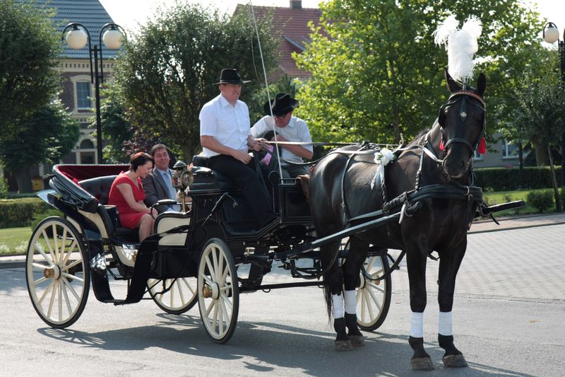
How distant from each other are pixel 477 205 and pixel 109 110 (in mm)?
40427

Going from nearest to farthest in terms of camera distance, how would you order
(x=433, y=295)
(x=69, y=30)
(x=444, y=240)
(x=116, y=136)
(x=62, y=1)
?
(x=444, y=240) < (x=433, y=295) < (x=69, y=30) < (x=116, y=136) < (x=62, y=1)

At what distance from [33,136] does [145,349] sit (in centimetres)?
4187

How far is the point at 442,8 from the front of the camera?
89.5ft

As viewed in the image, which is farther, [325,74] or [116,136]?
[116,136]

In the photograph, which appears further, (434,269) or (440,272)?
(434,269)

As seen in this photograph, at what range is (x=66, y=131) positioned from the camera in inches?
1957

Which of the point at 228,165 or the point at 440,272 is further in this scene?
the point at 228,165

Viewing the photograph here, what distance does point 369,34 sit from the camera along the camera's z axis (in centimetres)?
2759

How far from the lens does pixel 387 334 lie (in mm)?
7945

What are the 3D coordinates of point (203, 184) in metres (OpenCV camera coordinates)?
(-0.78, -0.03, 8.05)

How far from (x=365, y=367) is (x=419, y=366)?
18.8 inches

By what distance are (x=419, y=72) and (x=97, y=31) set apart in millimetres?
30251

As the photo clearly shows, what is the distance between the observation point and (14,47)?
2377 cm

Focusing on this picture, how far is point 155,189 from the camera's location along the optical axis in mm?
10344

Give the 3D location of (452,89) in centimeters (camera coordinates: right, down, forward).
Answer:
(129, -75, 620)

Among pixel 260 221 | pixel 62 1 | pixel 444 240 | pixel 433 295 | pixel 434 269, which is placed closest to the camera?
pixel 444 240

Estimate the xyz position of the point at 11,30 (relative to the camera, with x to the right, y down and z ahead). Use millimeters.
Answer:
(-7988, -4645, 24062)

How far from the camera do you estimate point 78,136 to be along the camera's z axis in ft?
169

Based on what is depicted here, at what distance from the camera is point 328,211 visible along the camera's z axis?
7.46 metres

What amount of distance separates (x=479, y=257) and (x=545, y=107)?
11.8m

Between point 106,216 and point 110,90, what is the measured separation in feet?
68.6

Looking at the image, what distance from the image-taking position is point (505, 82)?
27703mm
